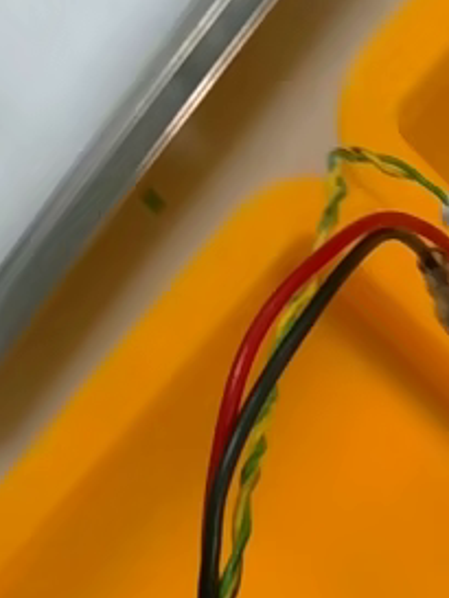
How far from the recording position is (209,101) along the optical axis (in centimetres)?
29.1

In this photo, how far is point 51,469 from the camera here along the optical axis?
0.741ft

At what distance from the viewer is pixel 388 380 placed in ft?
0.940

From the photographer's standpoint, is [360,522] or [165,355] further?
[360,522]

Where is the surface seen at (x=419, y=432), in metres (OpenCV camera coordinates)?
(0.065, 0.045, 0.286)

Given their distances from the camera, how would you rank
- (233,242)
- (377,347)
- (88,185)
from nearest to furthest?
(233,242)
(88,185)
(377,347)

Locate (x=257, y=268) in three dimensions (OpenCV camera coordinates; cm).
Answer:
(0.8, -0.7, 22.4)

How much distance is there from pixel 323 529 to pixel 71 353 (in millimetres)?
104

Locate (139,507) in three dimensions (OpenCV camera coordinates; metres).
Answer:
(-0.029, 0.071, 0.290)

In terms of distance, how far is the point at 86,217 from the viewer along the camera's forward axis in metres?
0.264

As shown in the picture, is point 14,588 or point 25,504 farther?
point 14,588

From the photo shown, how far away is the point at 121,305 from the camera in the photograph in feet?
0.960

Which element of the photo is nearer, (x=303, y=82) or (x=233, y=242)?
(x=233, y=242)

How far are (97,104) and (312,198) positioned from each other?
10.0cm

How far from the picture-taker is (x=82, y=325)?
11.54 inches

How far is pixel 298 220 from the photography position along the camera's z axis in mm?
224

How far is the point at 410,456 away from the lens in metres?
0.286

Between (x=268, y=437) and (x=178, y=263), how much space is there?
6.5 cm

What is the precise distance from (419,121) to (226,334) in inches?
4.22

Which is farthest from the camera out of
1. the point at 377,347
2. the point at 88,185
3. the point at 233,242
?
the point at 377,347

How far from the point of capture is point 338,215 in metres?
0.222

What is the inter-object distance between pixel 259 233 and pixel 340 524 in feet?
0.381
